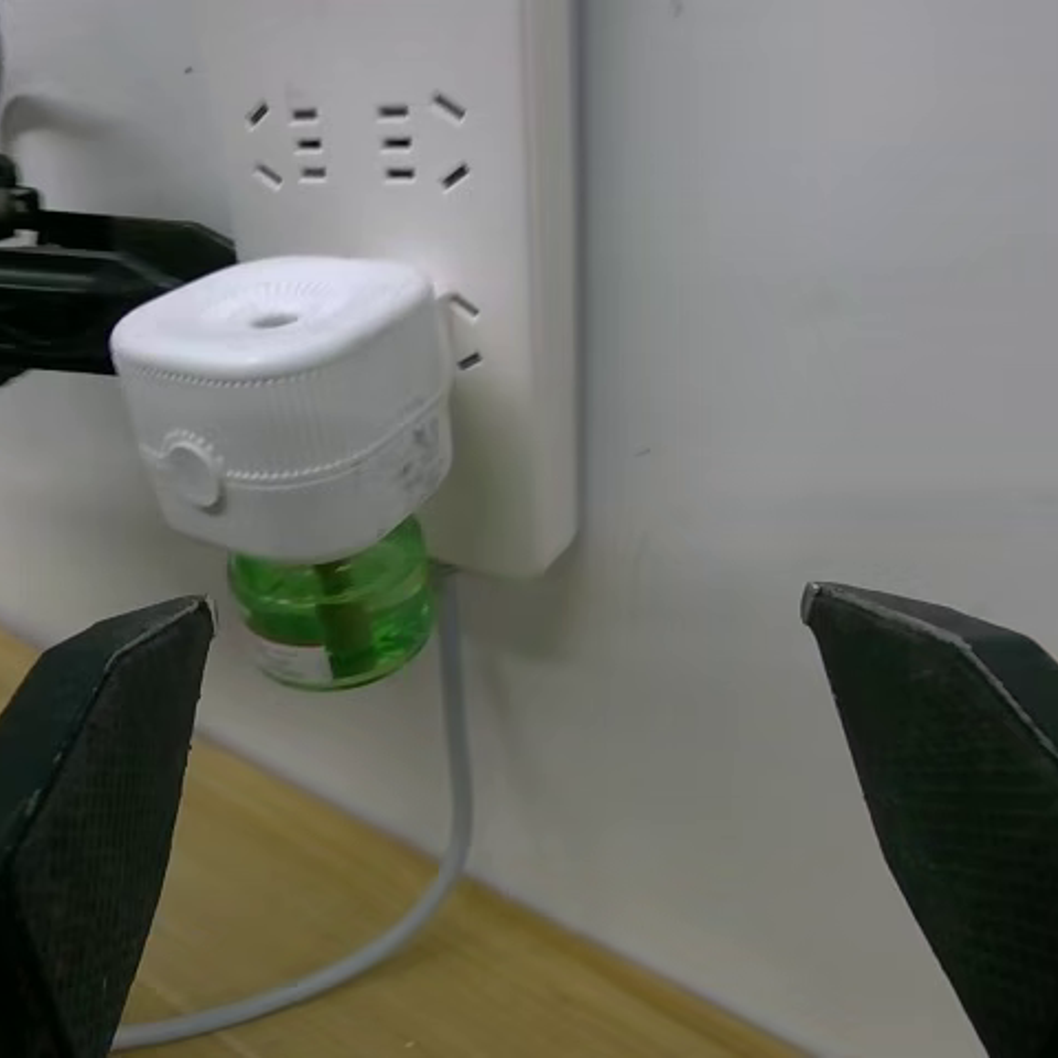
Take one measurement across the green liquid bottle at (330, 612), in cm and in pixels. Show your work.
True span ≈ 4.2 cm
Endpoints: (247, 630), (432, 592)
Span in the image = √((432 - 247)² + (630 - 592)²) = 189 px
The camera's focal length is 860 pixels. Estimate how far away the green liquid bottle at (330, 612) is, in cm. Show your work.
Distance from the camera = focal length × true span / span in the image = 860 × 4.2 / 189 = 19.1 cm
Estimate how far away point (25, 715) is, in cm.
7.2
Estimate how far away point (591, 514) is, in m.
0.231
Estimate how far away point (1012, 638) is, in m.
0.077
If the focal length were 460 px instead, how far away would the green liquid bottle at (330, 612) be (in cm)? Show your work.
Distance from the camera = focal length × true span / span in the image = 460 × 4.2 / 189 = 10.2 cm
